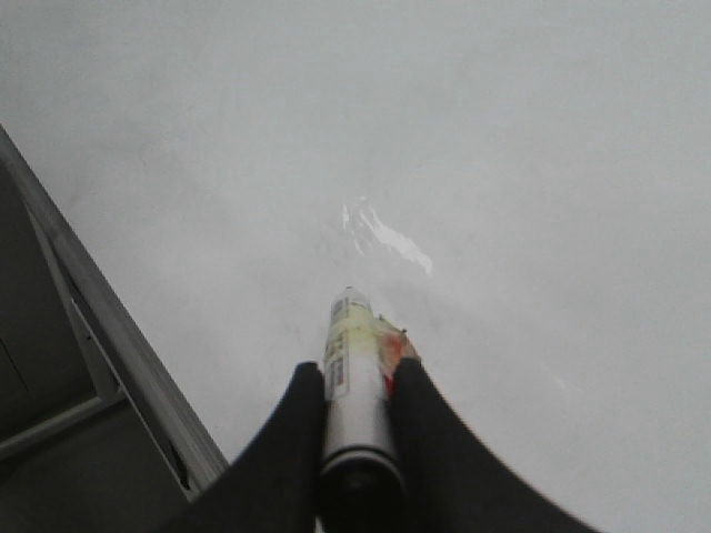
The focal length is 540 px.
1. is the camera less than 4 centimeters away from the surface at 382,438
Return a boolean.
false
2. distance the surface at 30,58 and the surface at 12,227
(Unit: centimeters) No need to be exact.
around 44 centimeters
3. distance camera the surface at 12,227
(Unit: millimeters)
around 855 millimeters
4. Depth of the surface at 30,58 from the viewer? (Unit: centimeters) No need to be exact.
around 51 centimeters
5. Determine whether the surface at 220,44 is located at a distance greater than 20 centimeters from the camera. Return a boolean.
true
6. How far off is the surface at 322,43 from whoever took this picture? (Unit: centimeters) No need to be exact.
around 31 centimeters
